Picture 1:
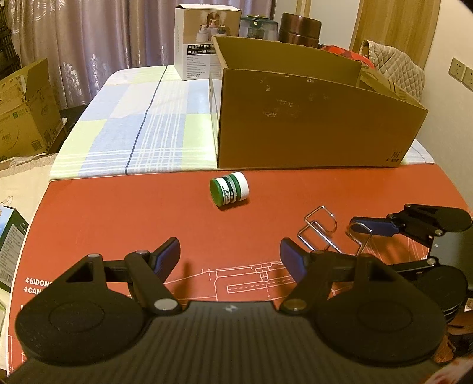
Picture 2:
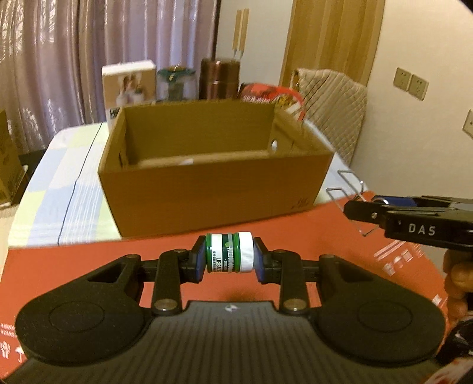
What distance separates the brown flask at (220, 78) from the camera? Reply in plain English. 20.7 inches from the camera.
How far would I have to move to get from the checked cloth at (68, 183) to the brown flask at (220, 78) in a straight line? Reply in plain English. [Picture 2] About 17.5 inches.
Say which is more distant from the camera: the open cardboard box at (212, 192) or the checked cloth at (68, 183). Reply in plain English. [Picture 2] The checked cloth lies farther out.
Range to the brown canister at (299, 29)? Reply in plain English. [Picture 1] That's 17.0 inches.
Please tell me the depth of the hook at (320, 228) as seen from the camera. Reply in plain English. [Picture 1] Looks like 8.9 inches.
